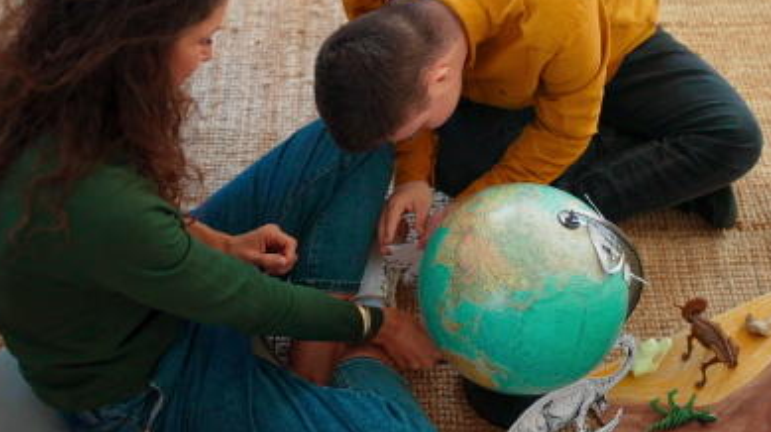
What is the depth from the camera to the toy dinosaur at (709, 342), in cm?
163.7
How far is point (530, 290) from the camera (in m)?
1.403
